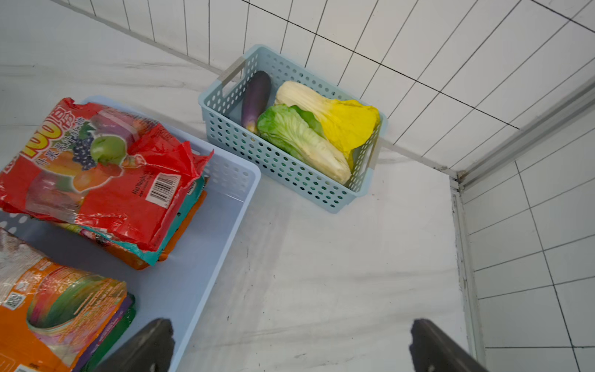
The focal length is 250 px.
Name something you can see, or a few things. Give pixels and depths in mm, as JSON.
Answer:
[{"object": "orange bag", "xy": [6, 315], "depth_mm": 200}, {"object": "red bag", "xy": [101, 176], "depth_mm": 239}]

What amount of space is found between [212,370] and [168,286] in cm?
11.1

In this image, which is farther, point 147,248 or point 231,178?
point 231,178

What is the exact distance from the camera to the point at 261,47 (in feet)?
1.622

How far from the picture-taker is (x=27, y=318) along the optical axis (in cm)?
20.3

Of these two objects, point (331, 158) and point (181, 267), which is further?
point (331, 158)

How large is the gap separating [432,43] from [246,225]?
42.6 cm

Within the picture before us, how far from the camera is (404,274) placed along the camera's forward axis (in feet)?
1.409

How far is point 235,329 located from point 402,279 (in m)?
0.284

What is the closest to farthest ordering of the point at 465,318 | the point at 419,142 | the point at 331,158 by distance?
the point at 331,158
the point at 465,318
the point at 419,142

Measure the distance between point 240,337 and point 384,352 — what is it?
20.9 centimetres

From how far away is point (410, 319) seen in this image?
394 mm

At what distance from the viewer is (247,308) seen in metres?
0.334

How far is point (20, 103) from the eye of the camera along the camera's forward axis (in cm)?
38.4

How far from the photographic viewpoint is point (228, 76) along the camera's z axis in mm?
426

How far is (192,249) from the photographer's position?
34.7 centimetres

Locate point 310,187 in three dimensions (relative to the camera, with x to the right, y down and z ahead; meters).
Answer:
(0.021, 0.003, 0.417)

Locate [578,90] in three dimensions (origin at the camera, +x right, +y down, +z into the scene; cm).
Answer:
(46.5, -14.7, 42.3)
